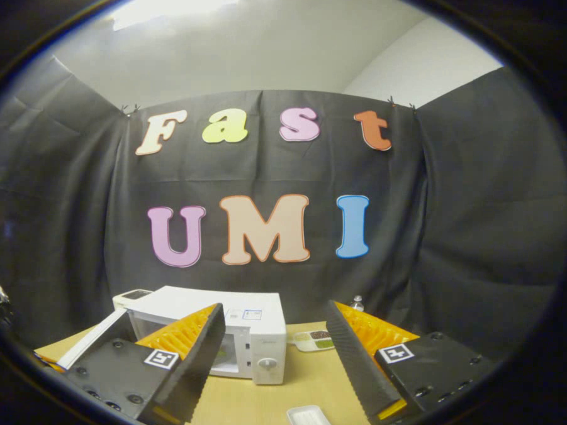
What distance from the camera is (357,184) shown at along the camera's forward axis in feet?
2.86

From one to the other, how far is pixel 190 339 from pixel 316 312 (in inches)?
34.27

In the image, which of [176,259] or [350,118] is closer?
[176,259]

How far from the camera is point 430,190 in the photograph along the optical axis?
832 mm

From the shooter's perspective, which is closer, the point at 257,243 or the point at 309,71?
the point at 257,243

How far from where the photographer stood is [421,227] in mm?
853

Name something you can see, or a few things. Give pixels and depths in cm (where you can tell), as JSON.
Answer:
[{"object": "empty white tray", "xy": [310, 422]}, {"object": "microwave", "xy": [268, 342], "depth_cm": 35.1}, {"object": "table", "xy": [258, 408]}]

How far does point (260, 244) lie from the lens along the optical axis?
813 mm

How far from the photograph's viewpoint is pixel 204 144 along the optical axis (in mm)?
842

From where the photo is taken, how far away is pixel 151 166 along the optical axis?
0.80m

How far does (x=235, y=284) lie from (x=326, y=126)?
0.93 metres

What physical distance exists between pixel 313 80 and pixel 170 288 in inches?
93.91

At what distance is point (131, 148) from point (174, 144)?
287 mm

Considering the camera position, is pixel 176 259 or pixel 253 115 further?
pixel 253 115

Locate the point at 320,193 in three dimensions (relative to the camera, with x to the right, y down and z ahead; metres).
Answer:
(0.159, -0.090, 0.854)

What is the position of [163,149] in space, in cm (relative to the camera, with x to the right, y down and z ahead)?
(-57.4, -35.5, 81.8)

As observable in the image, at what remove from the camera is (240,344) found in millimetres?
371

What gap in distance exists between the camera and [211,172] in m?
0.83
